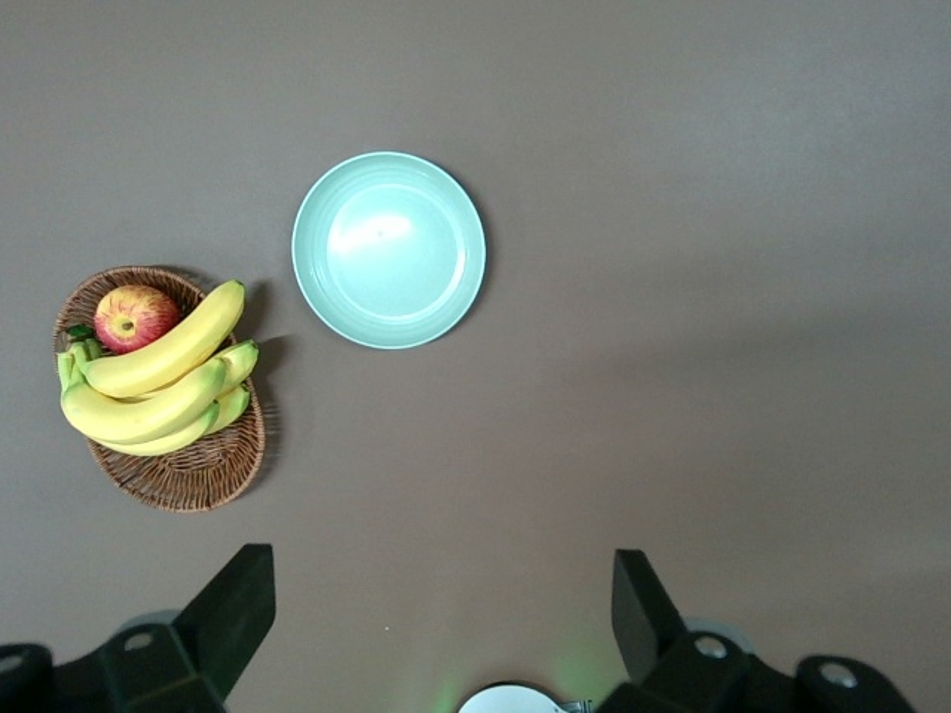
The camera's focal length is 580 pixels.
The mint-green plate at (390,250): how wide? 0.200 m
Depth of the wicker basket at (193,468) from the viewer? 0.663 m
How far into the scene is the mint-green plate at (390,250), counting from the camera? 0.604 m
